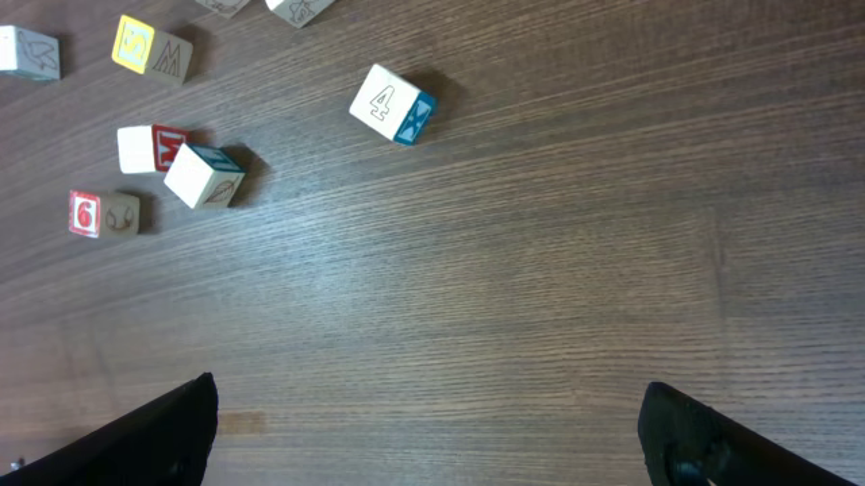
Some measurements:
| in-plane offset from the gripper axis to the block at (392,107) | Left: 0.8 inches and up: 1.6 inches. |
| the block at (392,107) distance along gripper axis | 6.5 inches. |
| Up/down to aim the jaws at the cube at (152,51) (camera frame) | Up. |
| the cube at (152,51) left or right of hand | Left. |
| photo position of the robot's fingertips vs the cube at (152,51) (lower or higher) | Lower. |
